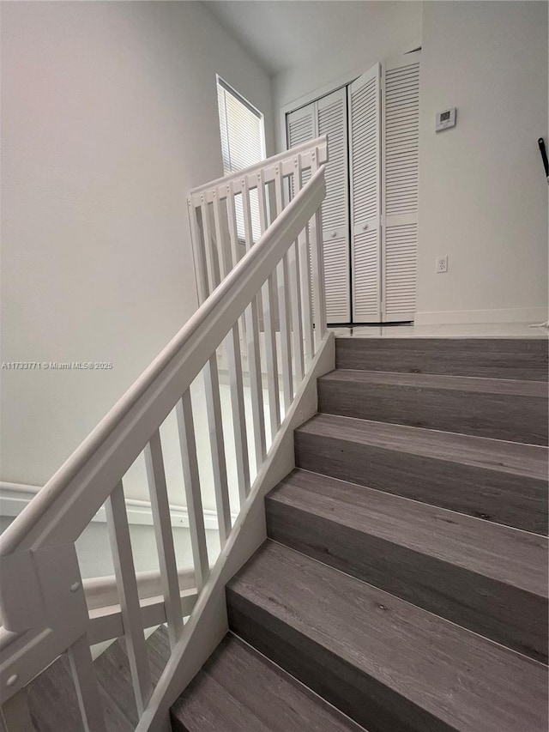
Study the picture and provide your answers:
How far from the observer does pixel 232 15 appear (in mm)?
2732

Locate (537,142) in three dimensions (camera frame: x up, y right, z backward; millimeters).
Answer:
(1535, 1802, -2184)

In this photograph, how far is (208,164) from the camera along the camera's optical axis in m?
2.69

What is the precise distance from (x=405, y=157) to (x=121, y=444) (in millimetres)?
3319

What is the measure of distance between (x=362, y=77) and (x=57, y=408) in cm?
371

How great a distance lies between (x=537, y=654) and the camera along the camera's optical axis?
2.40ft

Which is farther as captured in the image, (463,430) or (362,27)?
(362,27)

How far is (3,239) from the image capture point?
1.50 meters

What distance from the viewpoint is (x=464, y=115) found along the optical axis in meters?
2.38

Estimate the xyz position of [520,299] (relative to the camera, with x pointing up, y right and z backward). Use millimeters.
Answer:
(493, 1835, -2379)

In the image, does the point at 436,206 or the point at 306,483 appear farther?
the point at 436,206

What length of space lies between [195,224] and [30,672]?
8.32 ft

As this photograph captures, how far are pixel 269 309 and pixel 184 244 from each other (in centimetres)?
154

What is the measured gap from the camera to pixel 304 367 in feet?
4.96

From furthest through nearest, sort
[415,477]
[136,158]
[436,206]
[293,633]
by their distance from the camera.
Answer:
1. [436,206]
2. [136,158]
3. [415,477]
4. [293,633]

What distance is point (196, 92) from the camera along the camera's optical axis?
100 inches

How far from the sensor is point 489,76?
2256 millimetres

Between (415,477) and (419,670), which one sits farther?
(415,477)

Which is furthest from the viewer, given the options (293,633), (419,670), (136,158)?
(136,158)

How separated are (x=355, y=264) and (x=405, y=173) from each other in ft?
2.87

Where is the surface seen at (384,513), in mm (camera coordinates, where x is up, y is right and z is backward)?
(-480, 359, -1037)

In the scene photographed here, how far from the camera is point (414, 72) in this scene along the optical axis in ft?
8.87

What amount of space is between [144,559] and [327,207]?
138 inches
